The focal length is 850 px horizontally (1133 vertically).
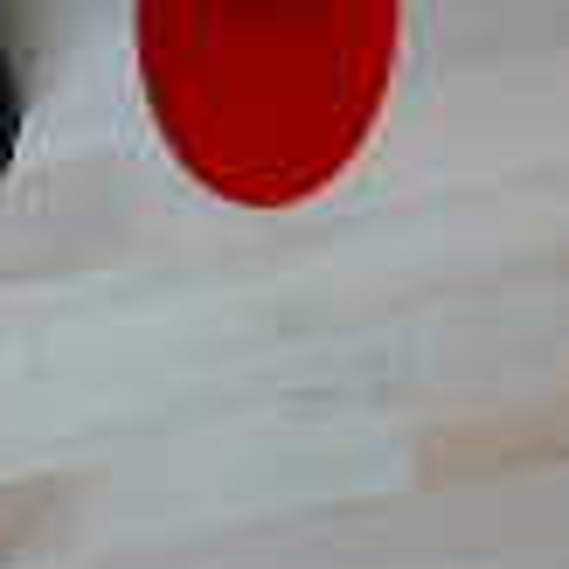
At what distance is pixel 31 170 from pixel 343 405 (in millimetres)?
155

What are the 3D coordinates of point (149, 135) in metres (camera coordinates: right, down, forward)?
(-0.053, -0.044, 0.333)

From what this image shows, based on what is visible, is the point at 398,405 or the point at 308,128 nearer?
the point at 308,128

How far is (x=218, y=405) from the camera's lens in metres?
0.377

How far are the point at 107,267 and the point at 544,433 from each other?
204 millimetres

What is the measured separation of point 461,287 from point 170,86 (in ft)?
0.538

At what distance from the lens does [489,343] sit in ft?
1.249

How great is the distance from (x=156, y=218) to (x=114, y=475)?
0.096 metres

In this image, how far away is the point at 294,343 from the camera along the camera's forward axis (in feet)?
1.218

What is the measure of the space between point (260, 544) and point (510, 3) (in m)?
0.209

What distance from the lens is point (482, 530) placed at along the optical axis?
16.31 inches

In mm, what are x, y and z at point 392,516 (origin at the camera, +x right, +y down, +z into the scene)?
(51, 82, 407)

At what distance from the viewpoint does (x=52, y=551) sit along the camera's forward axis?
391mm

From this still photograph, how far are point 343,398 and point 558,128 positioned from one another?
0.121 meters

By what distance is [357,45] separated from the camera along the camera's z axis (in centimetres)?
27.5

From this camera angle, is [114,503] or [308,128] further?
[114,503]

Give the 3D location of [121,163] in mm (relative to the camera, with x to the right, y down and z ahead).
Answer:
(-64, -36, 335)

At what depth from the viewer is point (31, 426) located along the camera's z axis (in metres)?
0.368

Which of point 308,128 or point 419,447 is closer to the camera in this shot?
point 308,128

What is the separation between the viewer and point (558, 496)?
1.347 feet

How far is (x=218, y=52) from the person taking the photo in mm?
291
